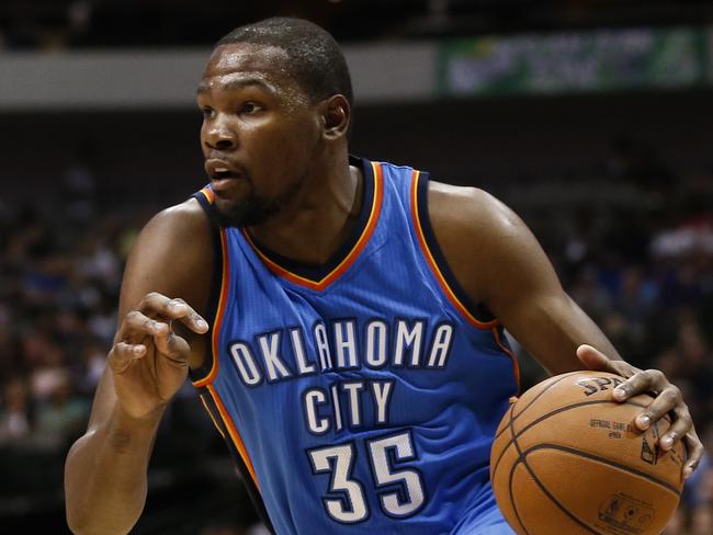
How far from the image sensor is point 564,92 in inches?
1180

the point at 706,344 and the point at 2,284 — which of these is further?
the point at 2,284

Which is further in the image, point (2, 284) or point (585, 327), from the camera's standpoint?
point (2, 284)

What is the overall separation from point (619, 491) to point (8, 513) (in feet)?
41.5

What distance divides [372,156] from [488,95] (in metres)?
4.54

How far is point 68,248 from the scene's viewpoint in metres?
30.9

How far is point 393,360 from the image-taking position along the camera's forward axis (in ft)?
21.6

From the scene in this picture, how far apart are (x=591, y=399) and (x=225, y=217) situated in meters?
1.22

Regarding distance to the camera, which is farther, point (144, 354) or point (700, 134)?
point (700, 134)

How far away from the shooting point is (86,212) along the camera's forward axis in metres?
32.3

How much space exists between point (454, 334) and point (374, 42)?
2619 centimetres

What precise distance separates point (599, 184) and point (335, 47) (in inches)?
893

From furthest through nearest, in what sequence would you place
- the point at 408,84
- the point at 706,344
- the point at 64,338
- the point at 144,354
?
the point at 408,84
the point at 64,338
the point at 706,344
the point at 144,354

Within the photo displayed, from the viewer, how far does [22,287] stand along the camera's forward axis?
27.7 metres

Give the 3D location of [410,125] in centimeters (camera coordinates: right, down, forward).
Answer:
(77, -202, 3397)

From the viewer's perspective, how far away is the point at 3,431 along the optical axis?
2017 cm

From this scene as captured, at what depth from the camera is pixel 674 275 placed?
2172 centimetres

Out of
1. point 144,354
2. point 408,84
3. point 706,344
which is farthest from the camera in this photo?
point 408,84

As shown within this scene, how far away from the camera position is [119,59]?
3158 centimetres

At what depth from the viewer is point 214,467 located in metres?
19.0

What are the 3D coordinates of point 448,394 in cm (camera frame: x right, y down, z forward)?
(25, 35, 663)

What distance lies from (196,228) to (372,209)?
21.8 inches

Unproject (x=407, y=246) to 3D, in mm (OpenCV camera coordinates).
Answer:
(145, -61, 6789)
